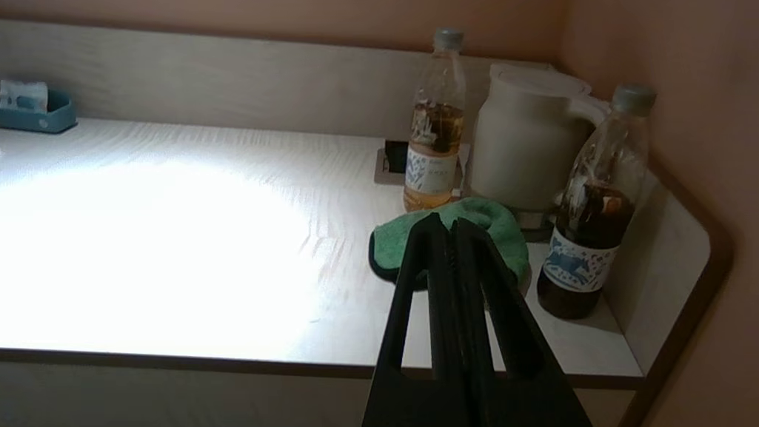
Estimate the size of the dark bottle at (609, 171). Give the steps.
True size ≈ 23.2 cm
Edges: (552, 314), (644, 87)
Apparent size = √((644 - 552)² + (314 - 87)²) = 245 px
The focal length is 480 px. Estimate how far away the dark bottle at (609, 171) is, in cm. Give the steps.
Depth = focal length · true size / apparent size = 480 · 23.2 / 245 = 45.5 cm
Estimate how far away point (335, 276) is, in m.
0.521
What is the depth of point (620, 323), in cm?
48.6
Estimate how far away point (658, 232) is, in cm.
42.4
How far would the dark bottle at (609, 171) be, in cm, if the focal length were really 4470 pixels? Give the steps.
Depth = focal length · true size / apparent size = 4470 · 23.2 / 245 = 423.3 cm
